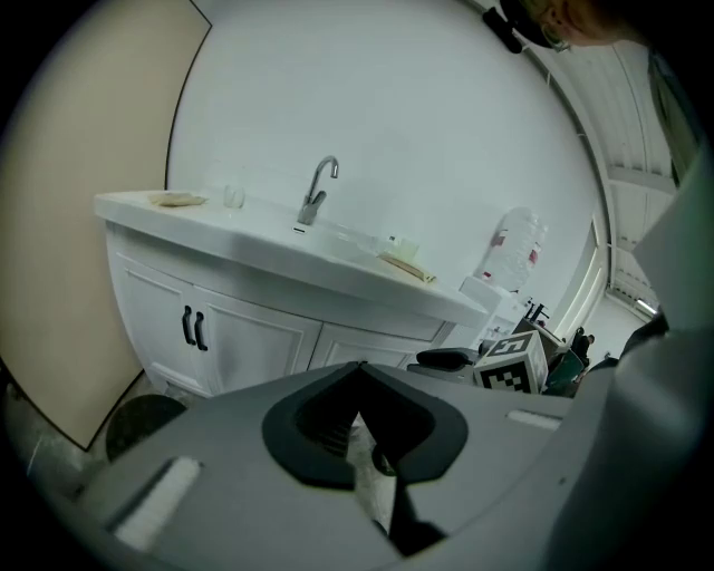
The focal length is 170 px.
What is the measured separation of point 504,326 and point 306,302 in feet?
3.292

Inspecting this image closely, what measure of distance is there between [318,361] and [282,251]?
281 mm

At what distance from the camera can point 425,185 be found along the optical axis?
0.668 metres

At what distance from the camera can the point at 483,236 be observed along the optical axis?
0.802m

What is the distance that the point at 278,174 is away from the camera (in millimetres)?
575

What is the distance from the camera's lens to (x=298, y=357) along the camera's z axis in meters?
0.369

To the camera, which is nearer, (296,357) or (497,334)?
(296,357)

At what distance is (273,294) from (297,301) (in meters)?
0.046

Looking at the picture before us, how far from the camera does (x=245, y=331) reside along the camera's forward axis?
32.1 centimetres

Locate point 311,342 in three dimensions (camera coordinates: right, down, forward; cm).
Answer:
(-10.0, 13.3, 35.5)

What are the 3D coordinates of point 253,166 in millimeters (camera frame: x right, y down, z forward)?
(-421, -478, 543)

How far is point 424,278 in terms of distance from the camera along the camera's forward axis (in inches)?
20.15

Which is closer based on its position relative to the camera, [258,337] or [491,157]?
[258,337]

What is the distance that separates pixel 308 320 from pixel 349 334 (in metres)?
0.094

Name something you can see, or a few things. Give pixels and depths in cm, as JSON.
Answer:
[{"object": "cabinet door", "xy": [256, 352], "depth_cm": 35.0}]

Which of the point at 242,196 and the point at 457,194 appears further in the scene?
the point at 457,194

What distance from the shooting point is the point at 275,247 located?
22.7 centimetres

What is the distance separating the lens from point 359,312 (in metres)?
0.337
